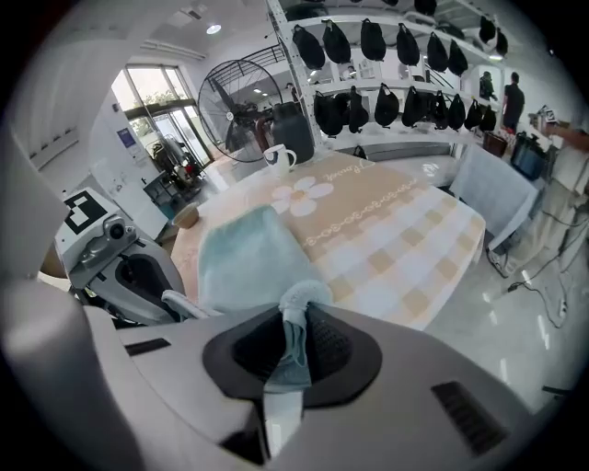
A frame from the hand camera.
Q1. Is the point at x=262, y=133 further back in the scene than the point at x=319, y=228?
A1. yes

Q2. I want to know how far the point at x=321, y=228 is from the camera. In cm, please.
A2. roughly 25.8 cm

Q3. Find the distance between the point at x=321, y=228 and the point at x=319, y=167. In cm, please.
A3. roughly 27.6 cm

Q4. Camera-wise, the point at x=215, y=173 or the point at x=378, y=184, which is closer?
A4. the point at x=378, y=184

